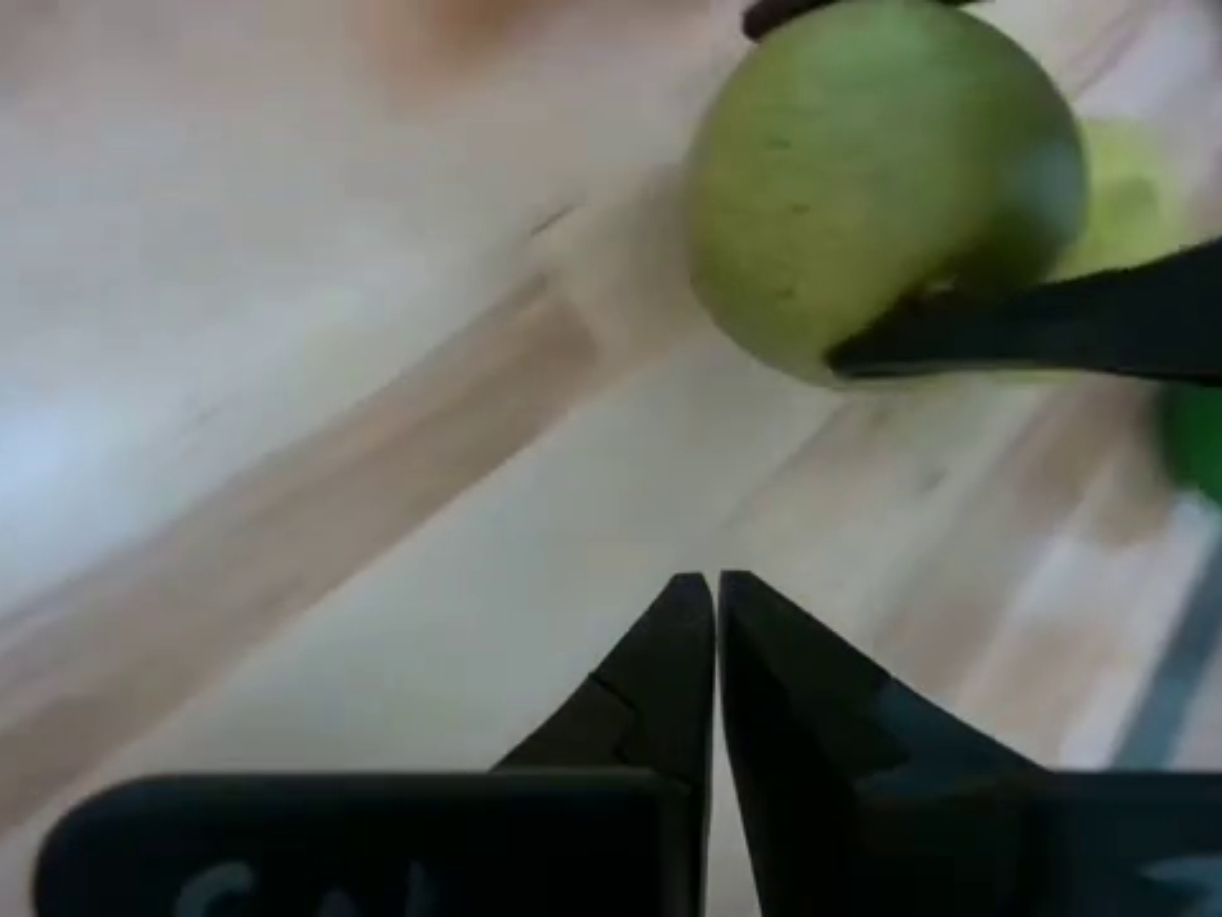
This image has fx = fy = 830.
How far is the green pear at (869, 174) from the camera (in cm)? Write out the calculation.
True span ≈ 7.1 cm
Opposite edges: (693, 263), (1052, 82)
Apparent span = √((1052 − 693)² + (263 − 82)²) = 402 px
Distance from the camera = focal length × true span / apparent span = 830 × 7.1 / 402 = 14.7 cm
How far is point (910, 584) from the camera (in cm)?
23.7
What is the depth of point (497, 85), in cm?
19.5
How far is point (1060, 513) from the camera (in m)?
0.282
